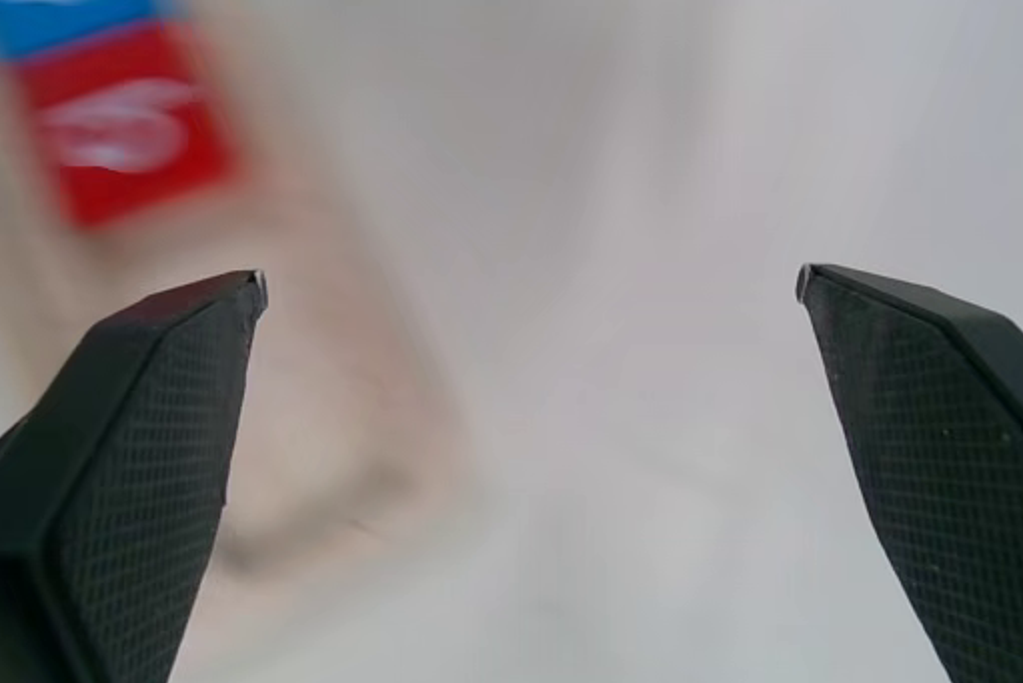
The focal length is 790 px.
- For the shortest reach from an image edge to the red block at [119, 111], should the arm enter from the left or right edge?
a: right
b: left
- b
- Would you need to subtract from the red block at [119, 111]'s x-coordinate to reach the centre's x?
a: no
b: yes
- a
